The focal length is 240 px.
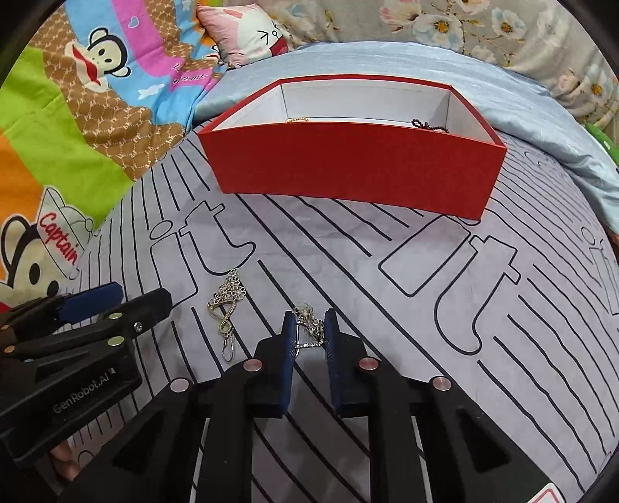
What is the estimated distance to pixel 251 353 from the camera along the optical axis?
4.81 inches

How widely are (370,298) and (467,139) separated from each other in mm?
113

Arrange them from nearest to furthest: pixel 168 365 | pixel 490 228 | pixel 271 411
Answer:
pixel 271 411 < pixel 168 365 < pixel 490 228

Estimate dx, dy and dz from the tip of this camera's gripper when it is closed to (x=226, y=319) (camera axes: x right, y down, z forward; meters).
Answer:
(-0.052, -0.001, 0.006)

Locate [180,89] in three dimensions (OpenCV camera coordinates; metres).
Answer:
(-0.296, -0.387, 0.380)

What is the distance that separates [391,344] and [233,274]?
0.350 ft

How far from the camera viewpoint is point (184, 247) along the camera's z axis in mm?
176

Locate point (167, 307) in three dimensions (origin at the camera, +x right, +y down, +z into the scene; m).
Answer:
(-0.086, 0.028, 0.123)

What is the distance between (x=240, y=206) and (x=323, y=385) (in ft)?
0.503

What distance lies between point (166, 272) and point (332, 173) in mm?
146

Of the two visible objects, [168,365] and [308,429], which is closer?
[308,429]

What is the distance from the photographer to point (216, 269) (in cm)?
15.8

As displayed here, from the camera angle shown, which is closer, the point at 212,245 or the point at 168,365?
the point at 168,365

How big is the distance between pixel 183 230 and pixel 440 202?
0.684 ft

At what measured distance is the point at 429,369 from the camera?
0.338 ft

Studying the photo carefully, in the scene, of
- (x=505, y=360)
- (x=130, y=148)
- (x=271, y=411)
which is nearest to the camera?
(x=271, y=411)

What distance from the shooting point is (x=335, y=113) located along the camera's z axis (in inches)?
11.01

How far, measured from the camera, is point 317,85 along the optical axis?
25.2 cm

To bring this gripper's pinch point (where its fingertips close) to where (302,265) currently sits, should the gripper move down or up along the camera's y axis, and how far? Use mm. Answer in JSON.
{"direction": "up", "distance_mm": 34}

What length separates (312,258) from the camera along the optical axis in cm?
15.2

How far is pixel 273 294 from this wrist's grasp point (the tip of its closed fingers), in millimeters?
31

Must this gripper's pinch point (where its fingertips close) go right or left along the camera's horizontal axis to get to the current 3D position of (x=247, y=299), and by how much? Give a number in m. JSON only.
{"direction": "left", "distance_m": 0.040}

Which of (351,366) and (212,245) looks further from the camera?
(212,245)

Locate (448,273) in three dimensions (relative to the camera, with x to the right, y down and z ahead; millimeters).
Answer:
(85, 8, 131)

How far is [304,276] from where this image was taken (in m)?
0.145

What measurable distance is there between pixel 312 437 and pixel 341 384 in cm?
5.0

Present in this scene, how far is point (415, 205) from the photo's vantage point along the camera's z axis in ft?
0.533
